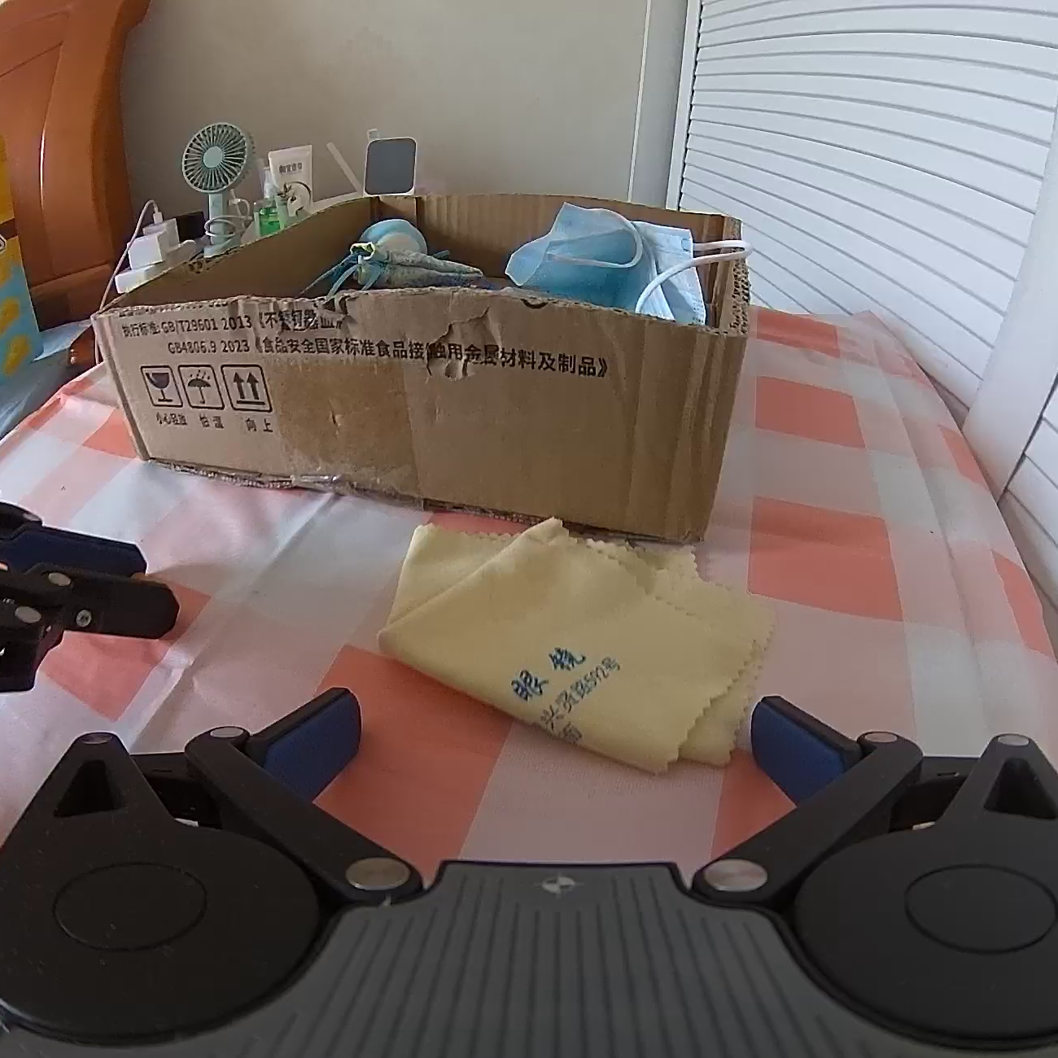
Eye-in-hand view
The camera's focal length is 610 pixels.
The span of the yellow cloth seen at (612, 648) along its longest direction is 4 inches.
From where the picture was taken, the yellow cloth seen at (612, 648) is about 7 inches away.
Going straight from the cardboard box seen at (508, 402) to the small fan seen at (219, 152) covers 30 inches.
